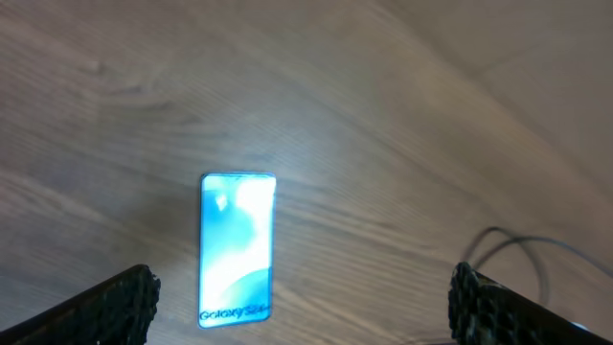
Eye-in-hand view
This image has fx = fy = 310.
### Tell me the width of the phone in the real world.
The width across the phone works out to 7.4 centimeters.

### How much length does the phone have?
The length of the phone is about 15.8 centimeters.

